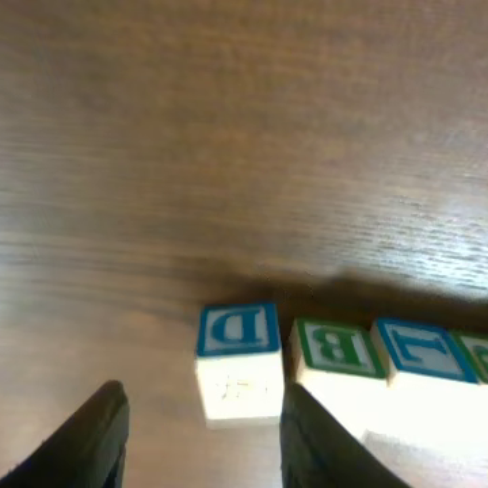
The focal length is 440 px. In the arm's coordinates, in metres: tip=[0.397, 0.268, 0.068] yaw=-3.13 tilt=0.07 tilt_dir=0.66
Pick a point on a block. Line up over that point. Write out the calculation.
Block: at (239, 354)
Going straight down, the gripper lands at: (213, 243)
Error right in the image ≈ 0.011 m
Error up in the image ≈ -0.026 m
Image right, in the arm's axes = (cos(yaw), sin(yaw)) = (cos(-3.13), sin(-3.13)) = (-1.000, -0.012)
Image up, in the arm's axes = (-sin(yaw), cos(yaw)) = (0.012, -1.000)
Move = error right × image right + error up × image up = 0.011 × (-1.000, -0.012) + (-0.026) × (0.012, -1.000) = (-0.011, 0.026) m
New position = tip + move = (0.397, 0.268) + (-0.011, 0.026) = (0.386, 0.294) m
Length of the move = √((-0.011)² + 0.026²) = 0.028 m
Lined up already (within 0.02 m)? 0.028 ≥ 0.02, so no
